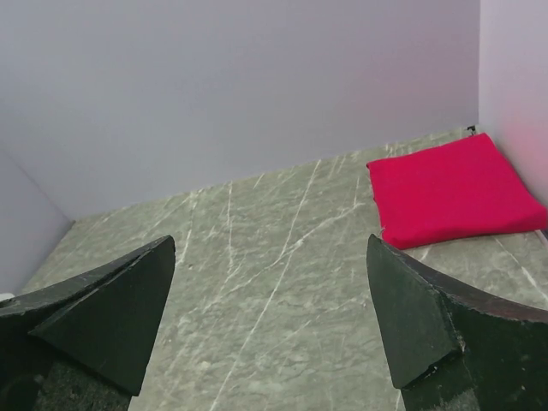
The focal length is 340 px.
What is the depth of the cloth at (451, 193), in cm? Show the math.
Physical size ~ 22.8 cm
Edges: (379, 209), (519, 179)
Size in the image = sqrt((519 - 379)**2 + (209 - 179)**2) = 143 px
Depth = focal length * physical size / size in the image = 340 * 22.8 / 143 = 54.2 cm
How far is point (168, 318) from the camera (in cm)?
60.5
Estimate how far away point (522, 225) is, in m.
0.49
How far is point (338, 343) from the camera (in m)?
0.47
